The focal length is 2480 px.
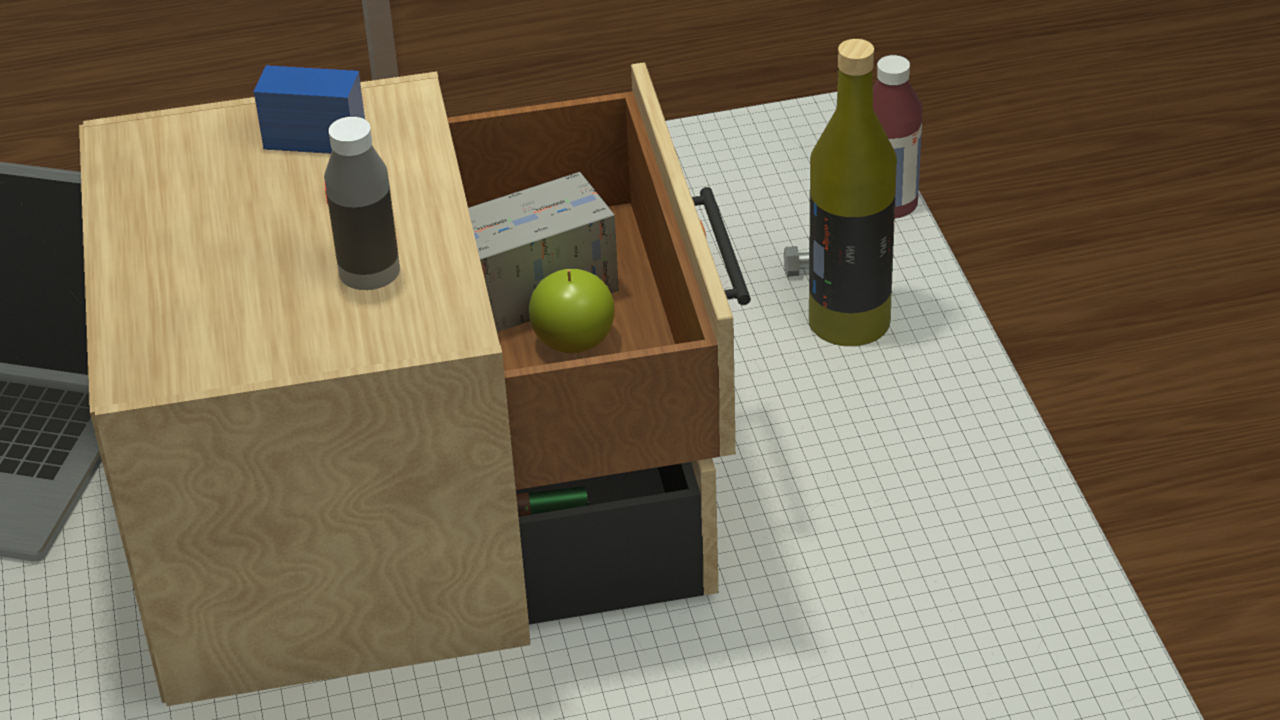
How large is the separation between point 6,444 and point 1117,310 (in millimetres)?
1927

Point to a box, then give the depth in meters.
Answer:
(542,242), 2.012 meters

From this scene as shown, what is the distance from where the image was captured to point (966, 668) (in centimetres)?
197.0

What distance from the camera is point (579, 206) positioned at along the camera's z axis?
203.9cm

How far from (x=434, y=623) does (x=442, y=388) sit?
246 millimetres

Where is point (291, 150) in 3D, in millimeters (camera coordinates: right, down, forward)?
(-281, -169, 1997)

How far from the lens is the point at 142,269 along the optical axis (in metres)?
1.889

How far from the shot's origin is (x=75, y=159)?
402.2 cm

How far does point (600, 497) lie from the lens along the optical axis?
2.116 m

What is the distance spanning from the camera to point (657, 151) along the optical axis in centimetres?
201.5

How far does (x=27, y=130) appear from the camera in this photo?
408.8 centimetres

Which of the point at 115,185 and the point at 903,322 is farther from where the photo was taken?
the point at 903,322

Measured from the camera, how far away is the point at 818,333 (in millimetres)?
2278

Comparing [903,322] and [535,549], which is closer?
[535,549]

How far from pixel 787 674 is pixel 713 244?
55.4 centimetres

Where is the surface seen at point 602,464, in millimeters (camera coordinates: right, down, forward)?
(-29, 81, 1912)

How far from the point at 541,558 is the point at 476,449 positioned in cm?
14.8

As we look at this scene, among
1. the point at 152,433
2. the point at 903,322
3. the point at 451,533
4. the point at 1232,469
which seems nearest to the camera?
the point at 152,433
